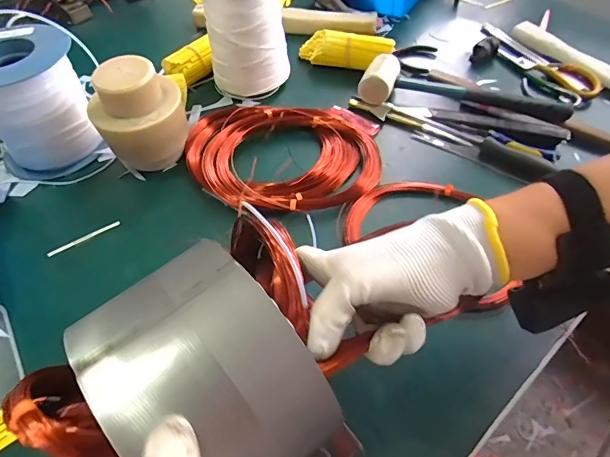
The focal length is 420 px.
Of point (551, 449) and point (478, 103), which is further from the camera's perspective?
point (551, 449)

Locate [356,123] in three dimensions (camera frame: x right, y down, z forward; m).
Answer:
(0.074, -0.151, 0.606)

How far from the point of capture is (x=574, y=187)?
0.868ft

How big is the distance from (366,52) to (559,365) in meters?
1.03

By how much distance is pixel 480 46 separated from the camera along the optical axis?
2.260 feet

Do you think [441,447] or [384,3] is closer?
[441,447]

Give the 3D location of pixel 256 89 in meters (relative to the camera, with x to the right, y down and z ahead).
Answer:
(-0.074, -0.213, 0.647)

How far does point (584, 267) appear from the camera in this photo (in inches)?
10.71

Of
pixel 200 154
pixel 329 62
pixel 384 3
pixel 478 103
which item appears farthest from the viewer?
pixel 384 3

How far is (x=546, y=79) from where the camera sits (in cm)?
66.2

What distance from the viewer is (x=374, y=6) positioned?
80.5 cm

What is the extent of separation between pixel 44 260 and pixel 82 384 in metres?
0.34

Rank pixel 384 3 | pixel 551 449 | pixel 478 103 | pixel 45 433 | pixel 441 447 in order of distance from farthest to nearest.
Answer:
pixel 551 449 → pixel 384 3 → pixel 478 103 → pixel 441 447 → pixel 45 433

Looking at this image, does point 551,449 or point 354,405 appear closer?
point 354,405

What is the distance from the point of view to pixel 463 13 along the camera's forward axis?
837 mm

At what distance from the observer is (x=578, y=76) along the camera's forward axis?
66.5 centimetres

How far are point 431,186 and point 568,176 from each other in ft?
0.82

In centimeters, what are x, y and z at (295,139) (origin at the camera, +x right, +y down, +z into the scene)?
(-1.3, -12.5, 59.1)

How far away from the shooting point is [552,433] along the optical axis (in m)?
1.07

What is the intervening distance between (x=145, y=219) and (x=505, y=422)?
40.76 inches

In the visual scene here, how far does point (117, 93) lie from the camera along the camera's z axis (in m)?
0.48

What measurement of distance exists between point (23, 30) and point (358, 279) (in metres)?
0.58

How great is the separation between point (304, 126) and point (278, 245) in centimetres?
36.0
